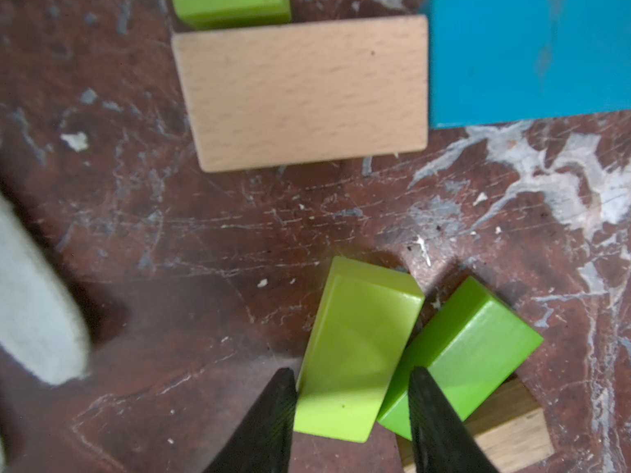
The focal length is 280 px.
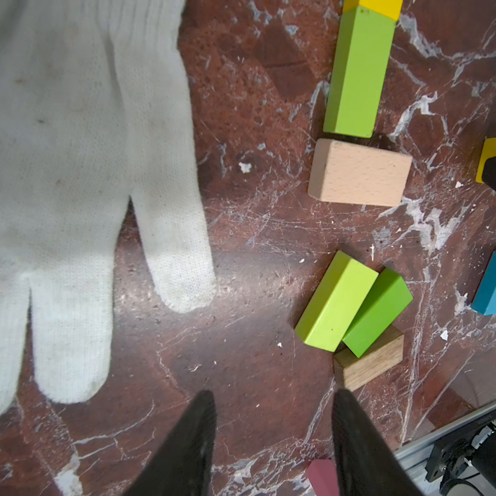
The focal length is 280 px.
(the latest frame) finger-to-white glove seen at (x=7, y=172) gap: 5 inches
